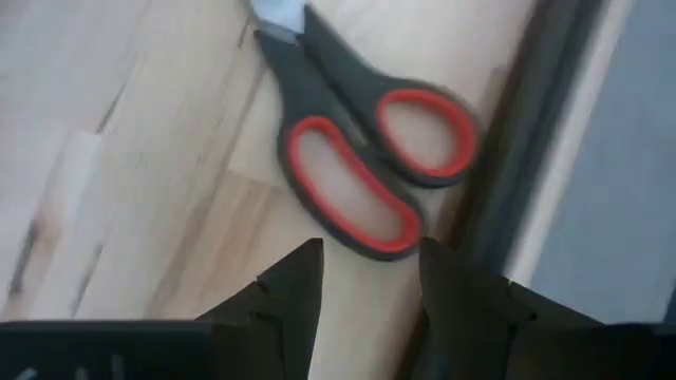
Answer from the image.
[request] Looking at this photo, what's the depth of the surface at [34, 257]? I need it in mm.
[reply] 120 mm
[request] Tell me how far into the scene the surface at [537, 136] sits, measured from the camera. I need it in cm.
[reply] 13.9 cm
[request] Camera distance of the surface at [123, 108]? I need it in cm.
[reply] 12.4 cm
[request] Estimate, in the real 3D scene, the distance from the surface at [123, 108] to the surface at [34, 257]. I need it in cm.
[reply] 6.1 cm
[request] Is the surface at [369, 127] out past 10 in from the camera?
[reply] no
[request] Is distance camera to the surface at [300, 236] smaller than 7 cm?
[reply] no
